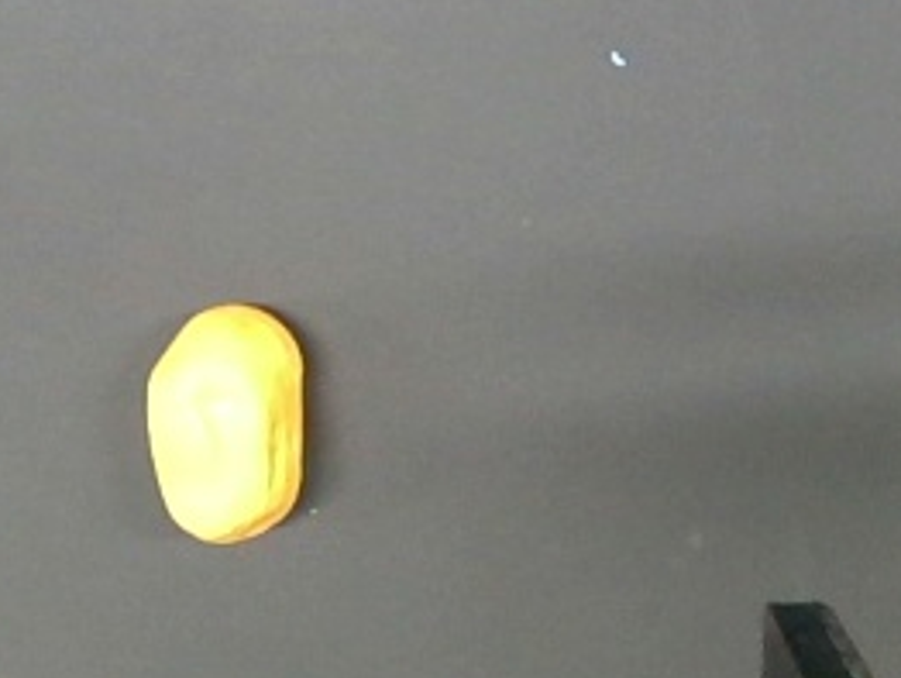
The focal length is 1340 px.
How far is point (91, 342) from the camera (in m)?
0.56
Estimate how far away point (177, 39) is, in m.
0.53
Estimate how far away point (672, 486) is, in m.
0.55
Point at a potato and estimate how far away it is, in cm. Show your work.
Location: (225, 425)
Edge pixels: (226, 304), (226, 545)
Span in the image = 545 − 304 = 241 px
Physical span ≈ 9.3 cm
Distance = focal length × physical span ÷ span in the image = 1340 × 9.3 ÷ 241 = 51.7 cm
